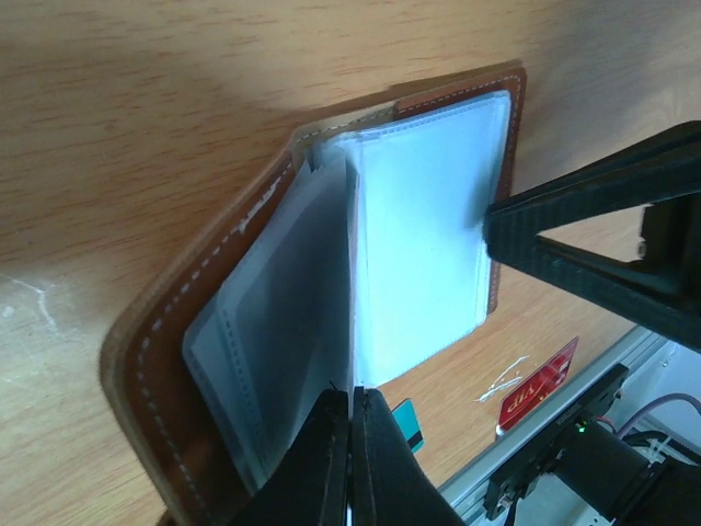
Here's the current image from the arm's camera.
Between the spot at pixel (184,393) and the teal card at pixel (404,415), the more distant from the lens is the teal card at pixel (404,415).
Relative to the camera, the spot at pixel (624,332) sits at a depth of 15.6 in.
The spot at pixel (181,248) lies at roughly 4.0 in from the camera.
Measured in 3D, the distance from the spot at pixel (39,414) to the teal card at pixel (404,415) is 6.0 in.
